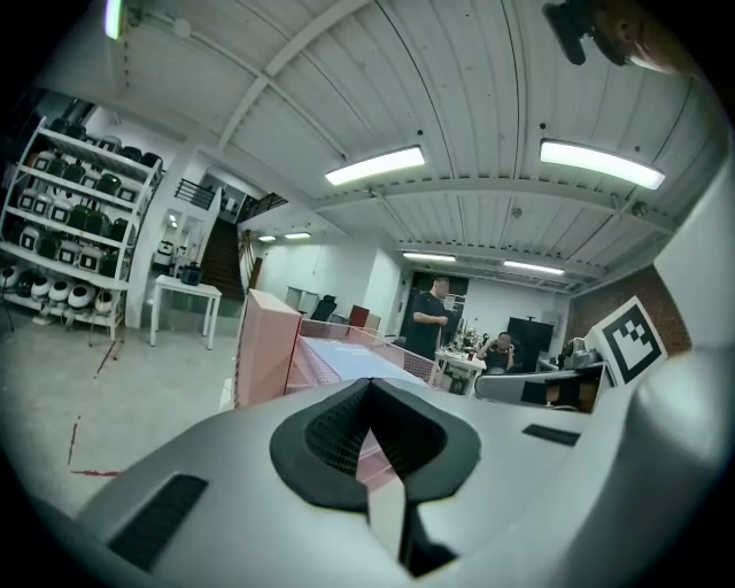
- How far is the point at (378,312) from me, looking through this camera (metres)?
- approx. 4.18 m
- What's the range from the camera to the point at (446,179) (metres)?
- approx. 1.85 m
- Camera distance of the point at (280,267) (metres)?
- approx. 5.32 m
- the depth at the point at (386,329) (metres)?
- approx. 4.58 m
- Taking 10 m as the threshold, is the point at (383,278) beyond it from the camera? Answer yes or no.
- no
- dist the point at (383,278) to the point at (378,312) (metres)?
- approx. 0.84 m
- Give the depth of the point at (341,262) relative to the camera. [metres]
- approx. 4.18 m
